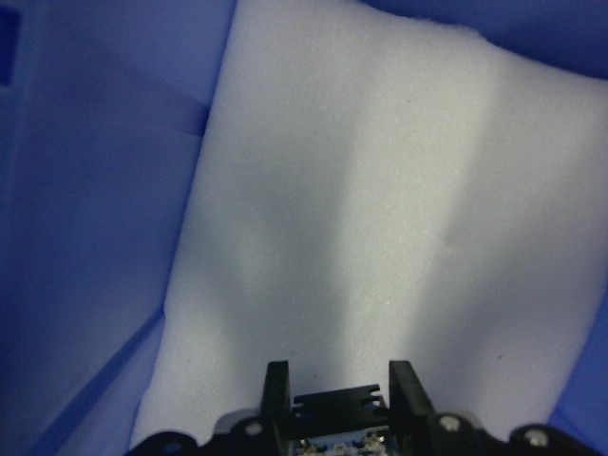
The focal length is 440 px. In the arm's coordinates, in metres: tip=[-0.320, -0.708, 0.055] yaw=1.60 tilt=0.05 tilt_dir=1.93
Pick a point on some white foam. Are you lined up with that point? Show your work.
White foam: pixel (397, 199)
Spot straight below the gripper: (338, 388)
Offset right in the image ≈ 0.026 m
Offset up in the image ≈ 0.067 m
Image right, in the arm's axes = (cos(yaw), sin(yaw)) = (cos(1.60), sin(1.60)) = (-0.029, 1.000)
Image up, in the arm's axes = (-sin(yaw), cos(yaw)) = (-1.000, -0.029)
Move = offset right · image right + offset up · image up = 0.026 · (-0.029, 1.000) + 0.067 · (-1.000, -0.029) = (-0.068, 0.024) m
New position = tip + move = (-0.320, -0.708) + (-0.068, 0.024) = (-0.388, -0.684) m
Length of the move = √((-0.068)² + 0.024²) = 0.072 m
Lined up (within 0.02 m)? 0.072 ≥ 0.02, so no
